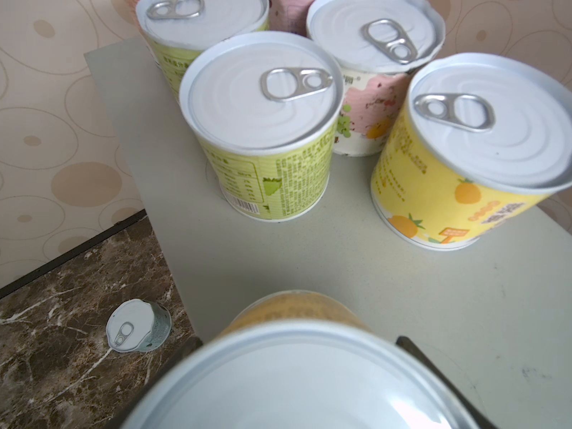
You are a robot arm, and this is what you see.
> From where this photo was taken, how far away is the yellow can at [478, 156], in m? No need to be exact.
Roughly 0.09 m from the viewpoint.
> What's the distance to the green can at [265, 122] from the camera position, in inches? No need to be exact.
Looks like 4 in.
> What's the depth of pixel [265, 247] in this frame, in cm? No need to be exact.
Pixel [265, 247] sits about 14 cm away.
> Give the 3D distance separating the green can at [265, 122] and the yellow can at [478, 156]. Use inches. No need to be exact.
The distance is about 3 in.
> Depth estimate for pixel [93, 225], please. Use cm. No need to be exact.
The depth is 55 cm.
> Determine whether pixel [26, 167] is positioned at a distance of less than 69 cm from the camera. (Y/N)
Y
